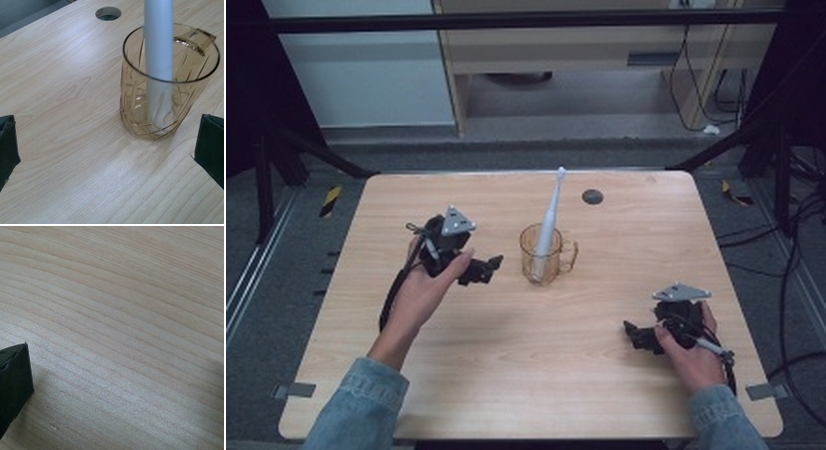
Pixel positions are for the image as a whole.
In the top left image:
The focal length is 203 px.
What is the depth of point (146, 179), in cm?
20.7
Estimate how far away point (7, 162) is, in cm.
8.4
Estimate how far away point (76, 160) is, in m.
0.225
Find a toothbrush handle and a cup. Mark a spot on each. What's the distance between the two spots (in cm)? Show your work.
Toothbrush handle: pixel (159, 50), depth ≈ 17.8 cm
Cup: pixel (166, 93), depth ≈ 15.8 cm
Gap in the image plane ≈ 4.0 cm
Depth gap = 17.8 - 15.8 = 2.0 cm
Distance = sqrt(gap in the image plane^2 + depth gap^2) = sqrt(4.0^2 + 2.0^2) = 4.5 cm
